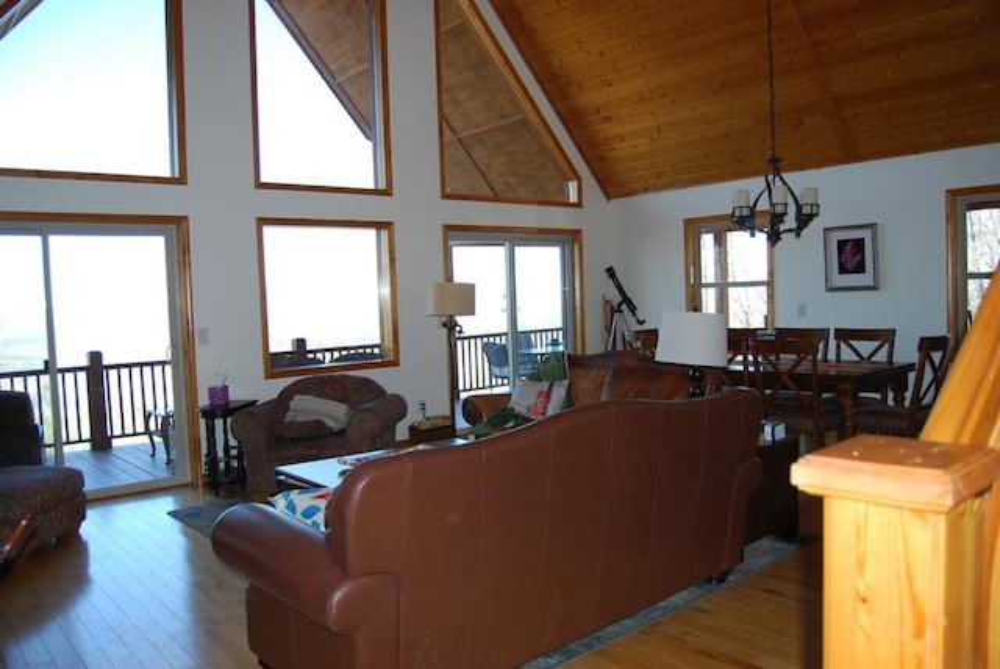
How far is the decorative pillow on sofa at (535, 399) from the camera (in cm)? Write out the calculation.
Edge pixels: (510, 399), (566, 399)
Physical size: about 38.3 cm
Size in the image = 566 - 510 = 56 px
Focal length: about 790 px
Distance from the camera = focal length * physical size / size in the image = 790 * 38.3 / 56 = 540.3 cm
